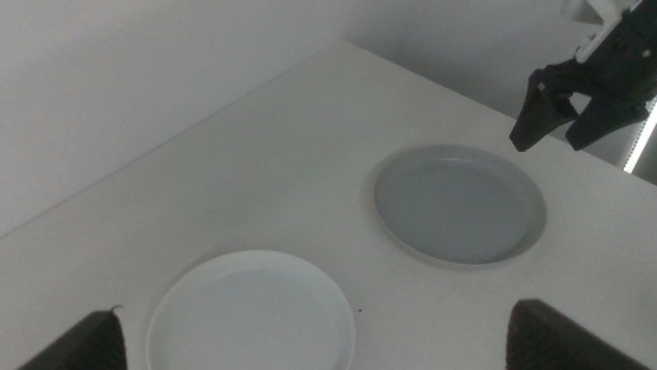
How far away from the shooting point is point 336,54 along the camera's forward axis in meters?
0.947

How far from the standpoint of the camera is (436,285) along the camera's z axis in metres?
0.639

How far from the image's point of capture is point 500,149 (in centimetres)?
78.8

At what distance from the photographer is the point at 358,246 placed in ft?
2.212

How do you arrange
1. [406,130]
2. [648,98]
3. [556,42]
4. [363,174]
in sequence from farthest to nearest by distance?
[556,42] > [406,130] > [363,174] > [648,98]

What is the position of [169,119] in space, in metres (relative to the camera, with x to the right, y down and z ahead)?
(-0.200, -0.082, 0.776)

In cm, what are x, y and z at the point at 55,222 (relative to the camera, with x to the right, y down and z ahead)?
(-31.0, 4.3, 69.9)

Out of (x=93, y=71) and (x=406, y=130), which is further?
(x=406, y=130)

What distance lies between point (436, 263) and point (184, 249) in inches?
10.67

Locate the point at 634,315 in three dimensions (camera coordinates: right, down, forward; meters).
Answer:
(0.294, 0.126, 0.622)

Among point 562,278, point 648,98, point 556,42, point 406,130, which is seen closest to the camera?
point 648,98

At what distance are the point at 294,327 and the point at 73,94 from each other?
1.100ft

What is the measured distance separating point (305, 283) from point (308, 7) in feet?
1.386

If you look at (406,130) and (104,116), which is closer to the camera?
(104,116)

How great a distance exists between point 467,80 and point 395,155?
336 millimetres

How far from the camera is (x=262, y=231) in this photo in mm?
695

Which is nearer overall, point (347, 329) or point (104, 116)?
point (347, 329)

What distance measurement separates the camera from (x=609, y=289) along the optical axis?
2.109ft

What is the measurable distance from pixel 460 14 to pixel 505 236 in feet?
1.402

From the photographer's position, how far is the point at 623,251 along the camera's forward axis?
68.0 centimetres

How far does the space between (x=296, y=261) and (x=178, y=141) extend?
26.6 centimetres

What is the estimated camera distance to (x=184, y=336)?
0.596 metres

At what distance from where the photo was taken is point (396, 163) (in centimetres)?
74.2
